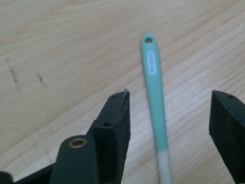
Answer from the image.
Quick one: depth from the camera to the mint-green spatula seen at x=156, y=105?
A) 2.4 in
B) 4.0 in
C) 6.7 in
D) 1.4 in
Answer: C)
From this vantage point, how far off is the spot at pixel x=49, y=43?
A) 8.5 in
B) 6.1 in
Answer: A)
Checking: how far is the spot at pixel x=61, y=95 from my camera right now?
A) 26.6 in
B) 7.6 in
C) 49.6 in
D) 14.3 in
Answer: B)
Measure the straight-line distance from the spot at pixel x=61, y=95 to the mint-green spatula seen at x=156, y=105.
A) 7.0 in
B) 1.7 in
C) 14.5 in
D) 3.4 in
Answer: D)
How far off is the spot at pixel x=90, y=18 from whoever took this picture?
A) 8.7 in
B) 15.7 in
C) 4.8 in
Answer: A)
